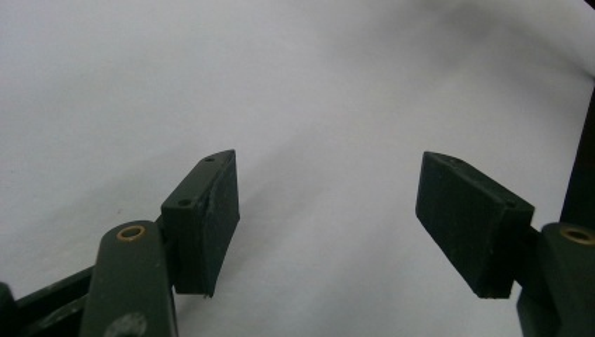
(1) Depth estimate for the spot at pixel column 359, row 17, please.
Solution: ~22.8 cm
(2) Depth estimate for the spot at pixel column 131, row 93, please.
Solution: ~14.3 cm
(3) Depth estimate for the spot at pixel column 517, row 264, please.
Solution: ~7.2 cm
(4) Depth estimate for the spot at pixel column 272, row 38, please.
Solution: ~18.8 cm
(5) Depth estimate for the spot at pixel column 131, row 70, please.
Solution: ~14.7 cm
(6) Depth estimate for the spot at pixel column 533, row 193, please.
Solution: ~21.8 cm
